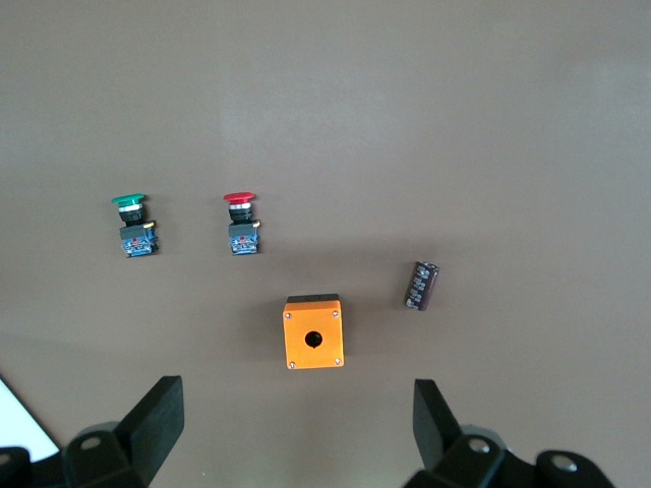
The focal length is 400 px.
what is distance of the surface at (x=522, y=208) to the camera 52.8 centimeters
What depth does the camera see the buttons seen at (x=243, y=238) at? 50.3 centimeters
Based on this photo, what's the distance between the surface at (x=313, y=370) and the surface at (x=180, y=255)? 24.9 centimeters
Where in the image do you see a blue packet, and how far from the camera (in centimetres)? not in frame
